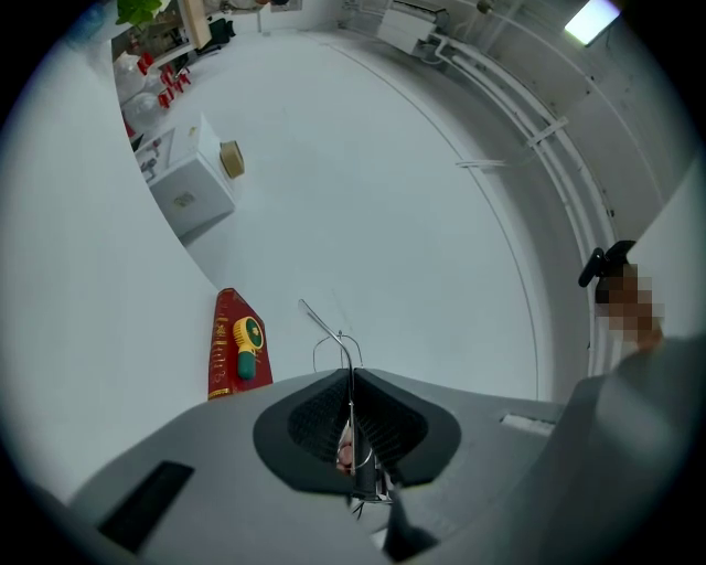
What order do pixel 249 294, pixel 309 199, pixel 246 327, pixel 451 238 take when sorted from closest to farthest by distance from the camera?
pixel 246 327 < pixel 249 294 < pixel 309 199 < pixel 451 238

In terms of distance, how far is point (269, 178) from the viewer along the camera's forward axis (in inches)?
23.44

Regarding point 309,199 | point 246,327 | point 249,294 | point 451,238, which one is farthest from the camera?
point 451,238

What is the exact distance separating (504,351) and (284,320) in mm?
1172

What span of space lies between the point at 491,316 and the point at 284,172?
4.050ft

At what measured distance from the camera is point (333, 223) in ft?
2.045

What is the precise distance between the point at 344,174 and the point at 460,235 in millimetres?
640

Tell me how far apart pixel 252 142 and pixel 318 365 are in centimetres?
105.9

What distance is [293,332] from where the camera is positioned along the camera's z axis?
54.5 centimetres

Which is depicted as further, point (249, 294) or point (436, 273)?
point (436, 273)

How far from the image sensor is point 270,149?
61.1cm

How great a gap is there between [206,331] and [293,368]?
0.329 m

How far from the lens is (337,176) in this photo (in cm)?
65.4

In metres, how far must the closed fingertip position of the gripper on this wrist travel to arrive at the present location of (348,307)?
0.485

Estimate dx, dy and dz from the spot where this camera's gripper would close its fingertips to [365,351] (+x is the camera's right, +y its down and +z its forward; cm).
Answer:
(3.3, 18.9, 47.5)

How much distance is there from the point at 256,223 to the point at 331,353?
56.3 centimetres

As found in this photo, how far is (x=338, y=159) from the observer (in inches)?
26.30

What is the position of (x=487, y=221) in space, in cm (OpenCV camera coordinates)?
(81.5, -39.5, 83.1)

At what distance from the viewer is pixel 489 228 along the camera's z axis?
2.709 feet

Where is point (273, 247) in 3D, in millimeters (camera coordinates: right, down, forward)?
(-298, -138, 568)

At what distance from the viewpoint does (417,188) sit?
73.6 cm

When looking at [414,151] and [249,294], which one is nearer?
[249,294]

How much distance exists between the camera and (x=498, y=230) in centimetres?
85.0

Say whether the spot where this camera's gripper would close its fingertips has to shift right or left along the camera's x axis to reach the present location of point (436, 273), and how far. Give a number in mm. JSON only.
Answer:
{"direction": "right", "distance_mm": 352}

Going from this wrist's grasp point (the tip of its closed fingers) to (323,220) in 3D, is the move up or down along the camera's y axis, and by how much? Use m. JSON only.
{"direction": "up", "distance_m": 0.307}

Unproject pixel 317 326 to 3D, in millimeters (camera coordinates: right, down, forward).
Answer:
(-129, 142, 564)

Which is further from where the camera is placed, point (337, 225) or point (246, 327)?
point (337, 225)
